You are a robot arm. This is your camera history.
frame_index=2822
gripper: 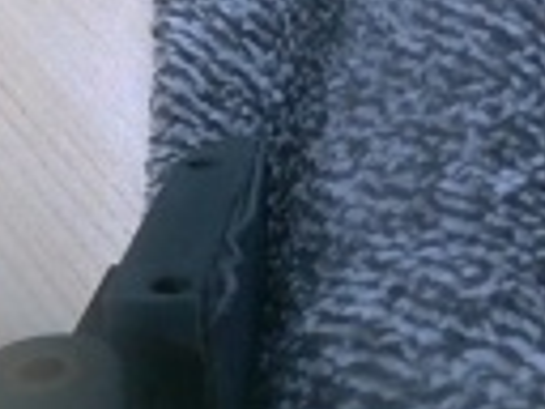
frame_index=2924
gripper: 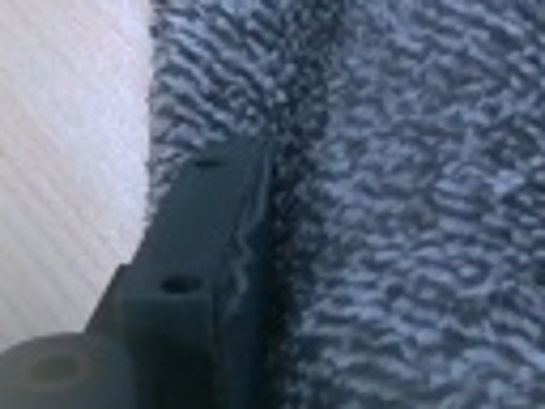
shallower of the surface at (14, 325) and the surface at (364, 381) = surface at (364, 381)
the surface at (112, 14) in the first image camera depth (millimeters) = 148
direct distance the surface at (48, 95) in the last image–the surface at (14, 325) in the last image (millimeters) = 36
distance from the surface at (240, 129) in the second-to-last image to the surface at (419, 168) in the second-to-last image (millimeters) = 22
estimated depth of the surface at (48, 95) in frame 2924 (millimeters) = 141
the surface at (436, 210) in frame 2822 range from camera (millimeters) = 84
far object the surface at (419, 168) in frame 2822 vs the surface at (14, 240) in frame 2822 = surface at (14, 240) in frame 2822
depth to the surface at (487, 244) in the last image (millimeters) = 82
